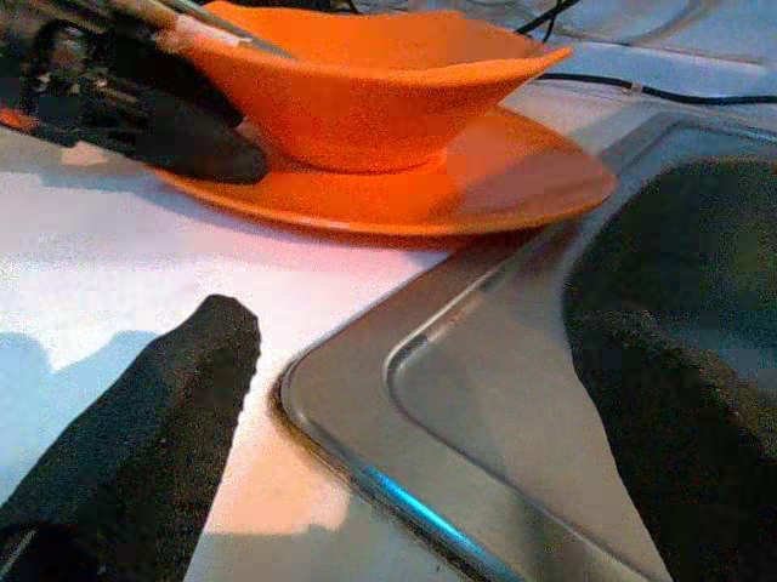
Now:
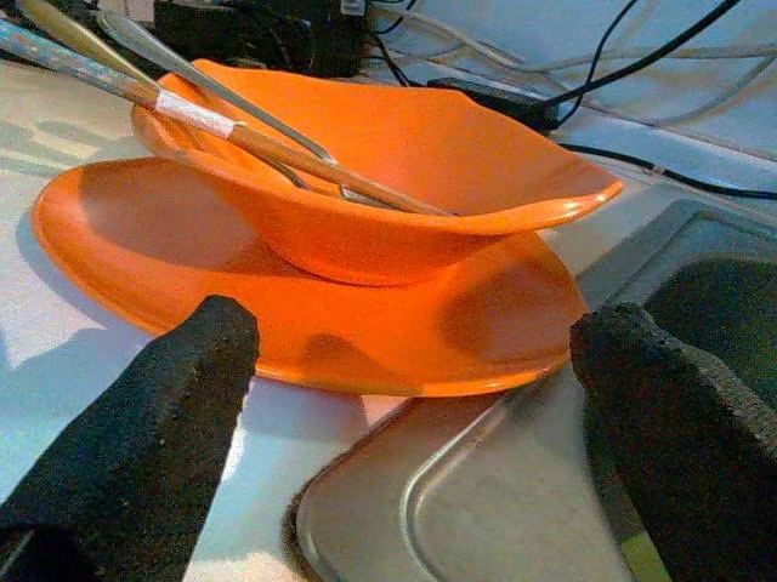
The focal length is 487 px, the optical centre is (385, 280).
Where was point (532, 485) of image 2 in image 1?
[509, 352]
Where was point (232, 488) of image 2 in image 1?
hidden
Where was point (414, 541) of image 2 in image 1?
[395, 400]
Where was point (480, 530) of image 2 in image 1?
[459, 388]
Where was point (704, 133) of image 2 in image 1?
[680, 45]
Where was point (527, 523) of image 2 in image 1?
[505, 381]
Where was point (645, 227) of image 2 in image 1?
[624, 139]
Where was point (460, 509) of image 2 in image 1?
[439, 374]
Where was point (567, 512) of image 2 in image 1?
[544, 370]
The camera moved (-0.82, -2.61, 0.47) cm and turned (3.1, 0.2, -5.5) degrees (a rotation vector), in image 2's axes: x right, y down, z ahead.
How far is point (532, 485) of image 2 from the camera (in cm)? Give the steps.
Same point in image 1: (509, 352)
Lens distortion: small
Corrected for the turn = (509, 352) rotated by (-3.1, -0.2, 5.5) degrees = (500, 391)
Shift in y = 391 − 485 = -94 px
Pixels from centre = 391 − 280 = 111 px
Depth = (focal length × move down − pixels from centre × move ahead) / shift = (487 × (-2.61) − 111 × 0.47) / (-94) = (-1271.07 − 52.17) / (-94) = -1323.24 / (-94) = 14.1 cm
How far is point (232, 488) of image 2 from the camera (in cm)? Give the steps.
Same point in image 1: hidden, so can't triangulate
Depth ≈ 12.5 cm
